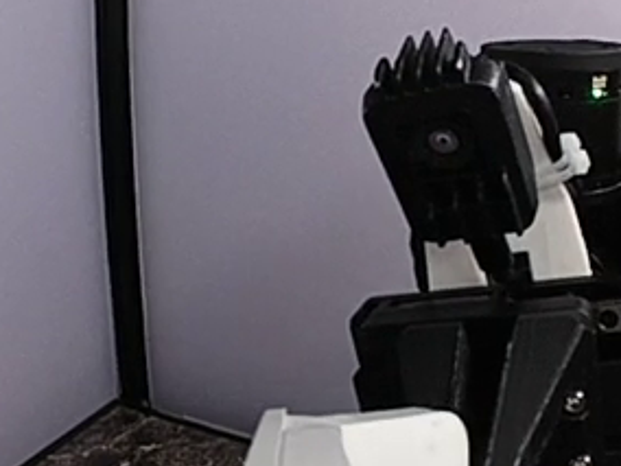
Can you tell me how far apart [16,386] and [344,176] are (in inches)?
17.53

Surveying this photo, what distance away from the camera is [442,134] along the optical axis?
0.610 ft

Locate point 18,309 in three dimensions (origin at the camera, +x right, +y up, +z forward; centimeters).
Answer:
(-33.3, -8.5, 80.9)

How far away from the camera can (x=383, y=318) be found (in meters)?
0.223

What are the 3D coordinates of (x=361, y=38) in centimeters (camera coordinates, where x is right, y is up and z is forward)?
(5.4, 20.2, 76.2)

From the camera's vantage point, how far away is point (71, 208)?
87.6 cm

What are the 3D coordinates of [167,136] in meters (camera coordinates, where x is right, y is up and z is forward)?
(-0.175, 0.119, 0.906)

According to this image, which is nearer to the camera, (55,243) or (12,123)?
(12,123)

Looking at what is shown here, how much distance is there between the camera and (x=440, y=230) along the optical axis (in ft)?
0.693

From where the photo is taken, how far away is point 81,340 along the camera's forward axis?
0.920m

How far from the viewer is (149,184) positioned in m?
0.936

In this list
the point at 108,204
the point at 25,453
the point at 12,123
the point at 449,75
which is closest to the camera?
the point at 449,75

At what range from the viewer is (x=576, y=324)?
18.8 cm

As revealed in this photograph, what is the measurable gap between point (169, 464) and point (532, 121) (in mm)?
718

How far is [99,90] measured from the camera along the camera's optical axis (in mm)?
894

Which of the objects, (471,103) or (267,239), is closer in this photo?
(471,103)

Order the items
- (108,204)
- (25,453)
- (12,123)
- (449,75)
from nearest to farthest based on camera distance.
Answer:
(449,75) → (12,123) → (25,453) → (108,204)

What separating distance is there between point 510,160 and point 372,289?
656 millimetres

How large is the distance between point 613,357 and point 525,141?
75 mm

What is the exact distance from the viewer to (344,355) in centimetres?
87.3

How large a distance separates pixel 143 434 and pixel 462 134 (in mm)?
781

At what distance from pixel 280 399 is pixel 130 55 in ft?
1.539
